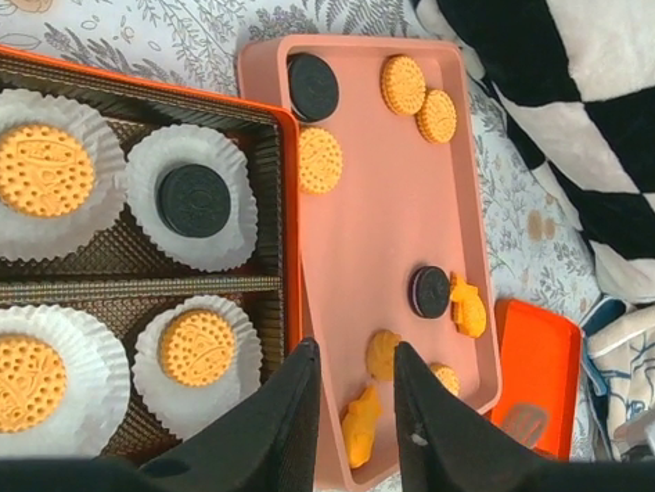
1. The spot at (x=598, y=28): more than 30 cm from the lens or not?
Yes.
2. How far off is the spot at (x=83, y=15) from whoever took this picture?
34.8 cm.
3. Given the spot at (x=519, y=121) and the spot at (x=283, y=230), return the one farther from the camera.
The spot at (x=519, y=121).
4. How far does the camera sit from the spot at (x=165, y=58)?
38.1 cm.
